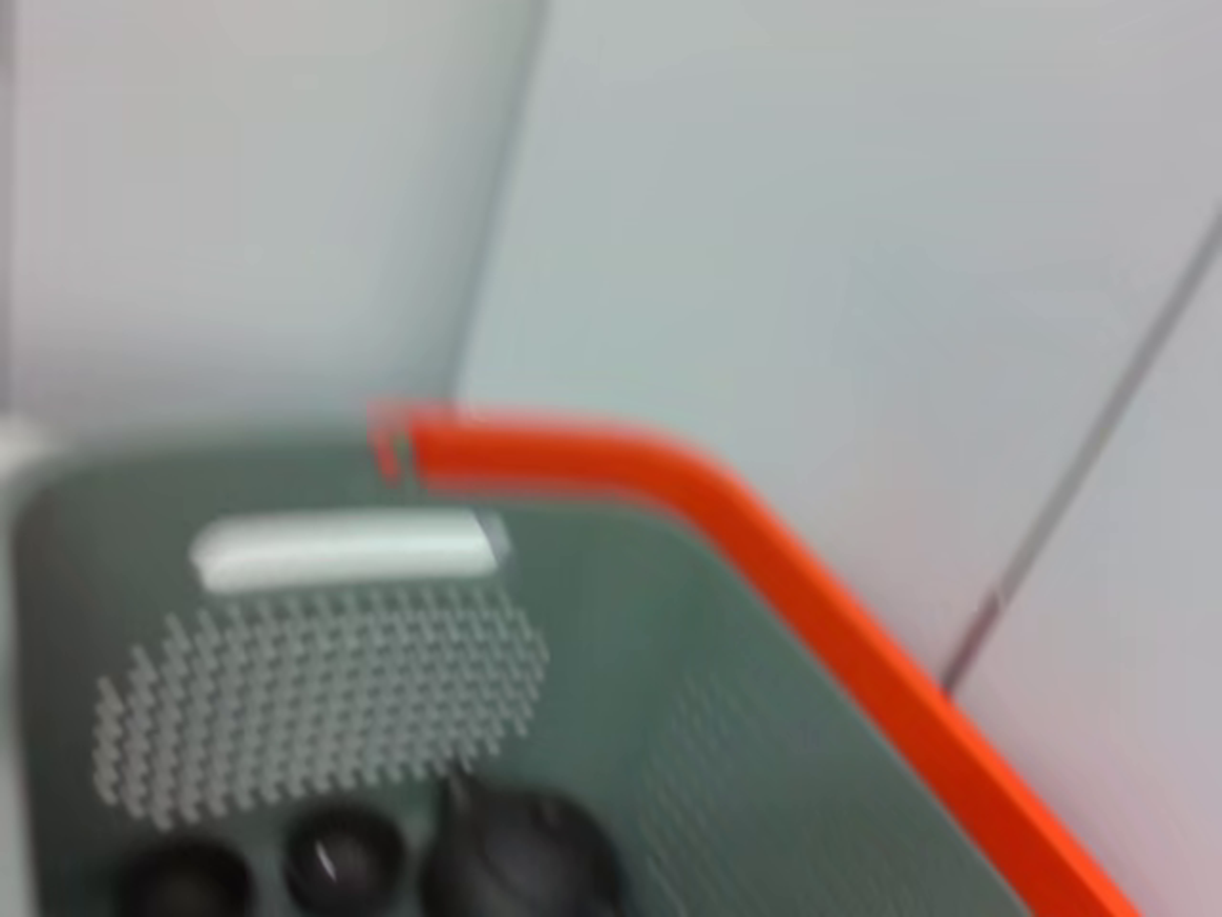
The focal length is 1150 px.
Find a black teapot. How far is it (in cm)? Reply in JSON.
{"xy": [516, 851], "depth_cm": 45.6}
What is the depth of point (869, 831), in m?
0.392
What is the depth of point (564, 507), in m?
0.429
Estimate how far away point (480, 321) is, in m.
0.709
